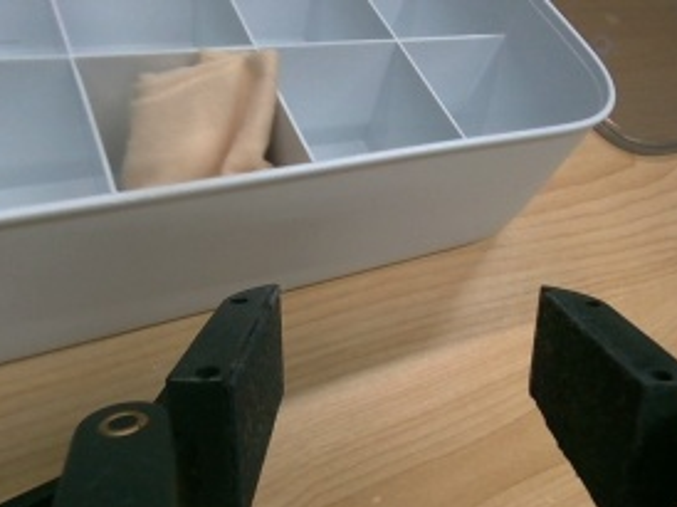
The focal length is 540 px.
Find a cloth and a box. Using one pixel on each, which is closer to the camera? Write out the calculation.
Cloth: pixel (198, 115), depth ≈ 17.9 cm
Box: pixel (206, 248), depth ≈ 15.5 cm
Compare the depths: 15.5 < 17.9
Closer: box
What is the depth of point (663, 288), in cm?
27.0
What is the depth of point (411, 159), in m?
0.157
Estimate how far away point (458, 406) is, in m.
0.206
